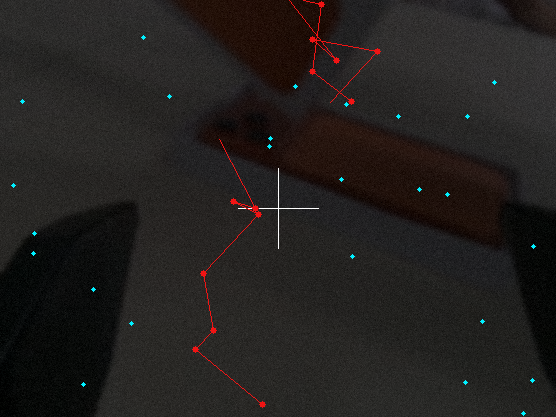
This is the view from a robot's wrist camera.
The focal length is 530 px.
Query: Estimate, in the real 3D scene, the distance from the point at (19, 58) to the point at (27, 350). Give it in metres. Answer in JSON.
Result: {"result_m": 0.341}
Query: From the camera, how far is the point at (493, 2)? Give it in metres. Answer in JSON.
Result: {"result_m": 0.877}
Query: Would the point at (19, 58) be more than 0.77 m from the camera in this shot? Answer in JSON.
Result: {"result": false}
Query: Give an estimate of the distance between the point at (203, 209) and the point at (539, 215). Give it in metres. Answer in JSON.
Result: {"result_m": 0.180}
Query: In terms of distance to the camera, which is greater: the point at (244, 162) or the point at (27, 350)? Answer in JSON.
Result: {"result": "point at (244, 162)"}
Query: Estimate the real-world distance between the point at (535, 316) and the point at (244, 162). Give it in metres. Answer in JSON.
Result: {"result_m": 0.180}
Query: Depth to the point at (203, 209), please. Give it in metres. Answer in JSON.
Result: {"result_m": 0.251}
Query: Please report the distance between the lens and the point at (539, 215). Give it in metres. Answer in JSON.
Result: {"result_m": 0.089}
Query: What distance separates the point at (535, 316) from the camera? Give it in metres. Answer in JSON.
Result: {"result_m": 0.092}
